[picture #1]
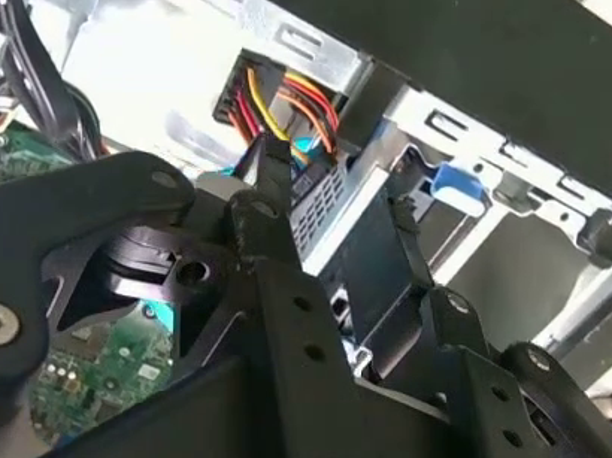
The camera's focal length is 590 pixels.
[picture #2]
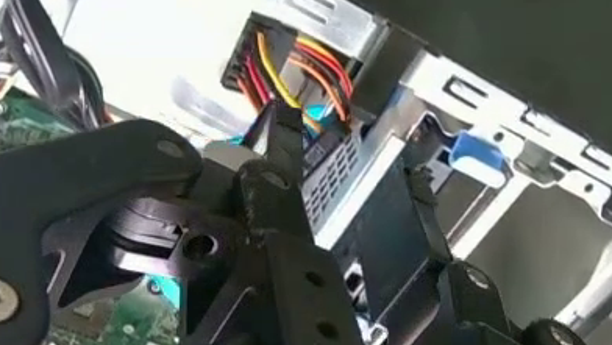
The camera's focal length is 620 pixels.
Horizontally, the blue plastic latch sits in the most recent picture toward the right.
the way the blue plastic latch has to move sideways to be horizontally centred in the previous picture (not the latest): left.
